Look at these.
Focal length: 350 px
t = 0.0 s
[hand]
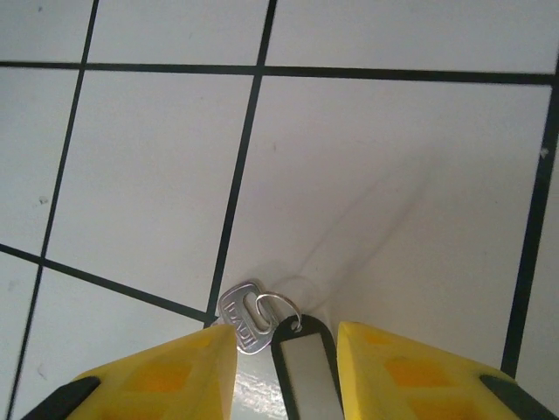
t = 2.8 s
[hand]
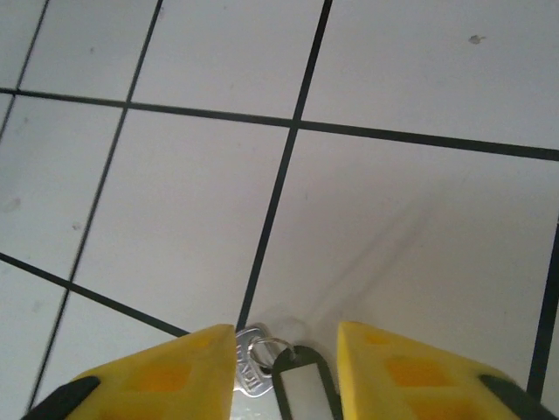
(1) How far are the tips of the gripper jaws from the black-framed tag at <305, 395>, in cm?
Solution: 4.6 cm.
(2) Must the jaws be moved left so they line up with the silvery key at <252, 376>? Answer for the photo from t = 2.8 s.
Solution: Yes.
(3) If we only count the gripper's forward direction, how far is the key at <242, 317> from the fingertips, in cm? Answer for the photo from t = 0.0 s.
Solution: 3.1 cm.
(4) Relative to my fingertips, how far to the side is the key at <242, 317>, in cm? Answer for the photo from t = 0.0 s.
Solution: Left: 1.6 cm.
